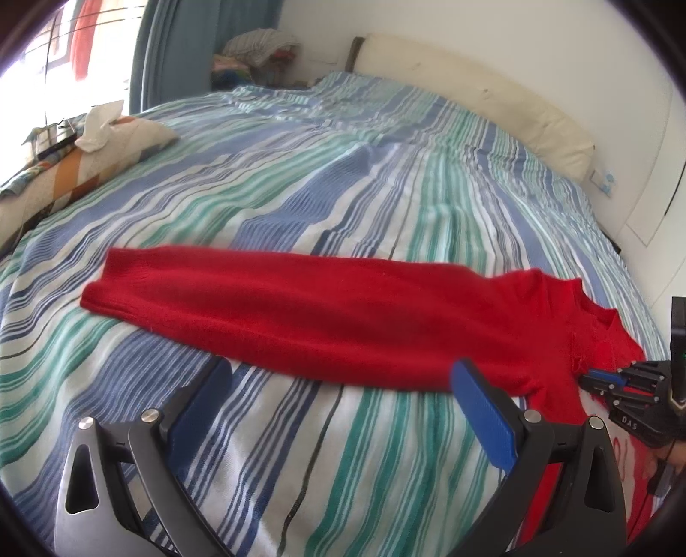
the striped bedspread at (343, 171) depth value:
34.6 centimetres
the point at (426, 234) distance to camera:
26.1 centimetres
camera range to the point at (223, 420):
10.6 centimetres
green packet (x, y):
not found
